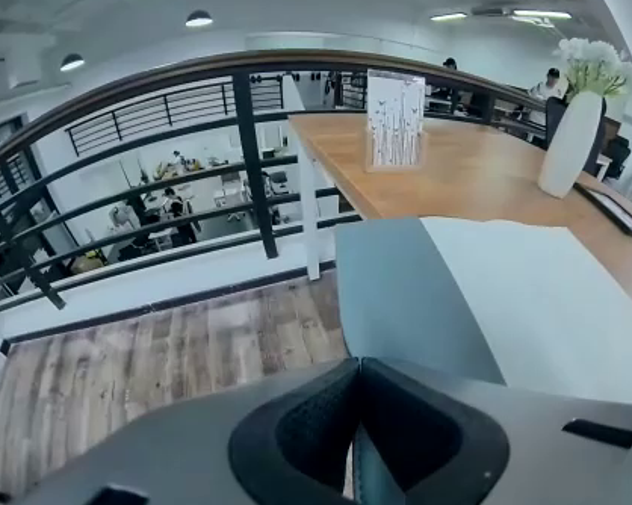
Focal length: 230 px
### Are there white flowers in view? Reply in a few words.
Yes, there are.

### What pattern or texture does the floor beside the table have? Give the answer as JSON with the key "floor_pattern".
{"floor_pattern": "wood-grain planks"}

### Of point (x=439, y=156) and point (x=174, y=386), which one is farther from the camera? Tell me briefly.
When point (x=174, y=386) and point (x=439, y=156) are compared by camera distance, the farther is point (x=174, y=386).

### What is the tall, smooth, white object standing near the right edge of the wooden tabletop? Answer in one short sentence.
It is a vase.

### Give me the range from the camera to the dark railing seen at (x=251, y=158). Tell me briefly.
The z-distance from the camera to the dark railing seen at (x=251, y=158) is 875 millimeters.

